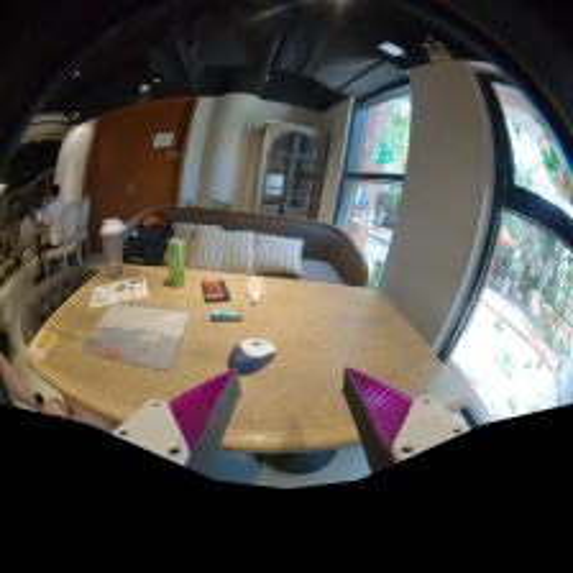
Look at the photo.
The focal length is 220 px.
Tell me the distance between the camera and the spot at pixel 257,405.
A) 2.5 ft
B) 1.2 ft
C) 0.2 ft
D) 0.5 ft
B) 1.2 ft
Depth estimate for the spot at pixel 349,175, please.
A) 4.1 ft
B) 7.5 ft
B) 7.5 ft
How far does the spot at pixel 180,392 sit from the spot at pixel 408,116?
A) 7.7 ft
B) 4.3 ft
A) 7.7 ft
Determine the additional camera distance of the spot at pixel 241,177 over the spot at pixel 408,116.
A) 4.9 ft
B) 8.4 ft
C) 14.6 ft
D) 2.8 ft
A) 4.9 ft
